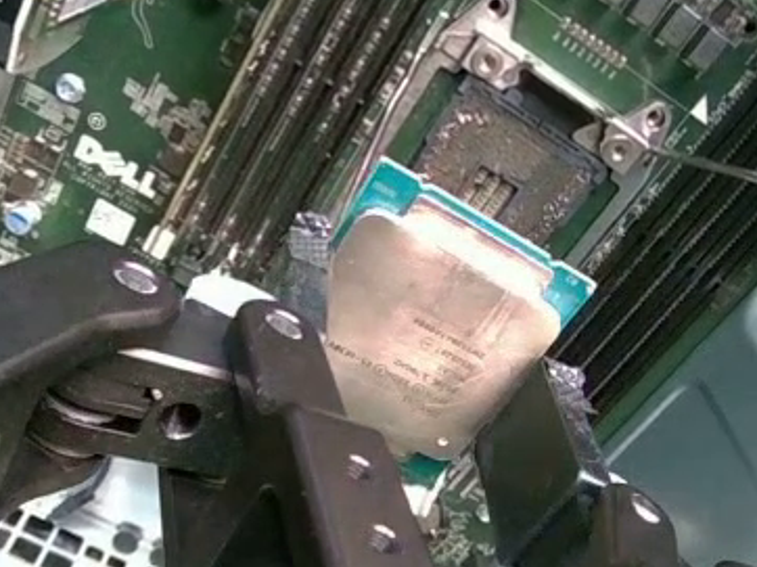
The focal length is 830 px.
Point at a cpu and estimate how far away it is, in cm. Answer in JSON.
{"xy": [440, 329], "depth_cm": 14.5}
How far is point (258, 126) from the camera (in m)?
0.24
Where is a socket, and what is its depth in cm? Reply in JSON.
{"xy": [517, 139], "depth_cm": 24.1}
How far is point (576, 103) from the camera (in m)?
0.23
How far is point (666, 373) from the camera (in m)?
0.28
